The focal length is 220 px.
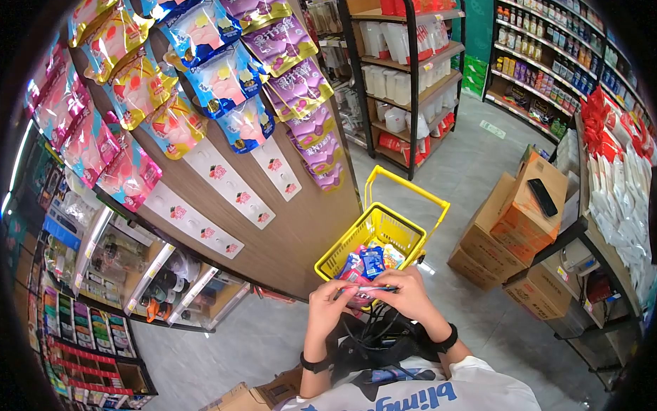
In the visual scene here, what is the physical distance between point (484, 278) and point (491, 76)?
2.289 m

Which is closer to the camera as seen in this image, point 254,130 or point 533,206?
point 254,130

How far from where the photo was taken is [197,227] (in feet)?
1.439

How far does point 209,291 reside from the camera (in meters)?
1.251

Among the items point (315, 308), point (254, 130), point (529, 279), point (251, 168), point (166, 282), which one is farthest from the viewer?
point (166, 282)

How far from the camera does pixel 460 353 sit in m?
0.273

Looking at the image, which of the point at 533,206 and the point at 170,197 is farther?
the point at 533,206

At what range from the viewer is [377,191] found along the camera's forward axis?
1512 mm

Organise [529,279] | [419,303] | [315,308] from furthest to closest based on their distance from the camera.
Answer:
[529,279], [315,308], [419,303]

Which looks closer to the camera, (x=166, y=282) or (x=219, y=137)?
(x=219, y=137)

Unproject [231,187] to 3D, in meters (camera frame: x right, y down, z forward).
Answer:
(-0.220, -0.042, 0.460)

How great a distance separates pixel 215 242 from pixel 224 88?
1.236ft

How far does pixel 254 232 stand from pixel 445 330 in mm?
532

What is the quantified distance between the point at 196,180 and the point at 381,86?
3.708ft

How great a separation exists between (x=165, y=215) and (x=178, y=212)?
33 mm

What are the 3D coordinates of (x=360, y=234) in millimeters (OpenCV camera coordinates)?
(153, 135, 1016)

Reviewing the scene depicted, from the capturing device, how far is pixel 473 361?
251 mm

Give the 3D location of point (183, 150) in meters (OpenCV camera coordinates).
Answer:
(-0.252, -0.098, 0.308)

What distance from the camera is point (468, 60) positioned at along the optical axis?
64.65 inches

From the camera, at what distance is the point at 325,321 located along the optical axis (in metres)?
0.345

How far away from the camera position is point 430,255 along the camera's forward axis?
52.41 inches

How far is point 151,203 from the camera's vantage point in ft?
1.093

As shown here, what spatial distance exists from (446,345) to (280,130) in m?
0.557
